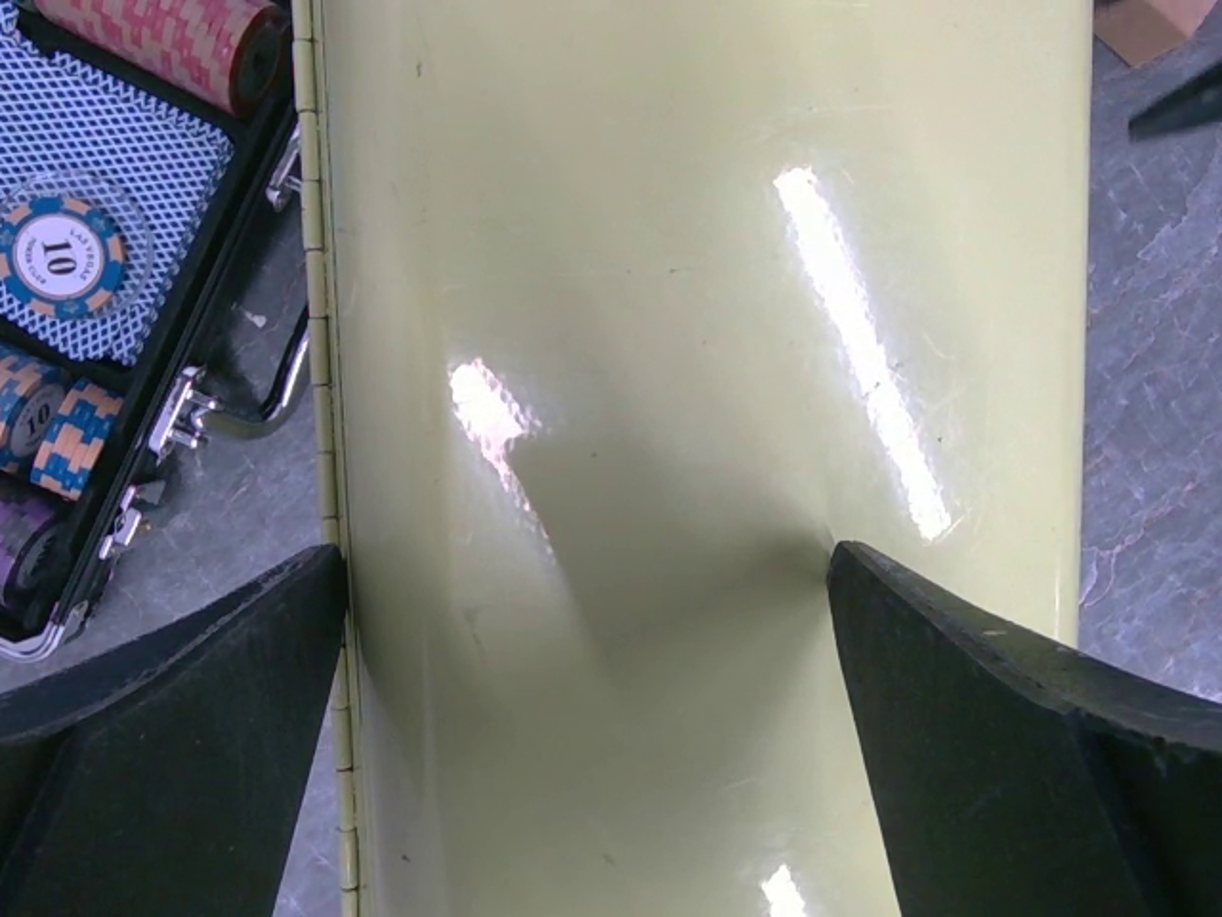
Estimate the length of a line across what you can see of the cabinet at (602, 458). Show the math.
Physical span ≈ 13.1 cm
Edges: (344, 458), (1079, 458)
Span in the image = 1079 − 344 = 735 px
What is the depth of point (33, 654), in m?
0.28
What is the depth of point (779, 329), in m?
0.14
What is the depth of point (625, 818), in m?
0.14
